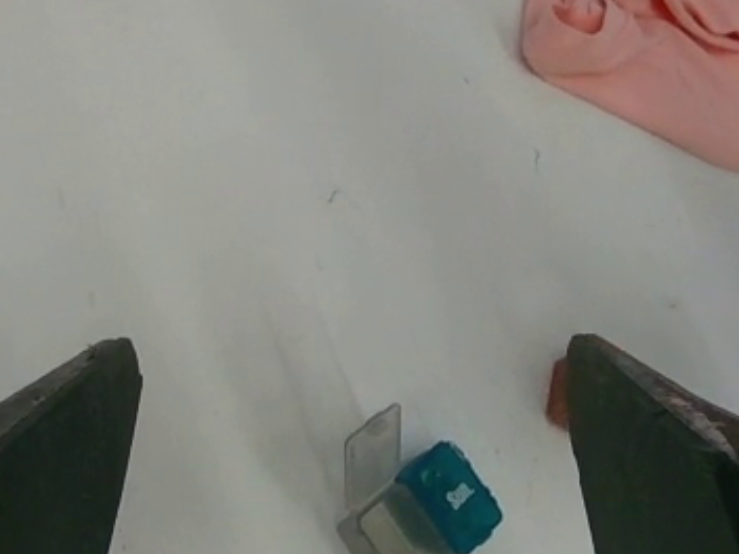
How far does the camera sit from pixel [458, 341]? 0.381 m or so.
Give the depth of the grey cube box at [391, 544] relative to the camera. Depth: 0.304 m.
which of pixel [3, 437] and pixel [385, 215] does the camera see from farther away Pixel [385, 215] is farther.
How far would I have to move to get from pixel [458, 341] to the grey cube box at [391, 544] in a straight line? Roughly 0.108 m.
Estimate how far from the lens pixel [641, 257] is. It's 0.464 m away.
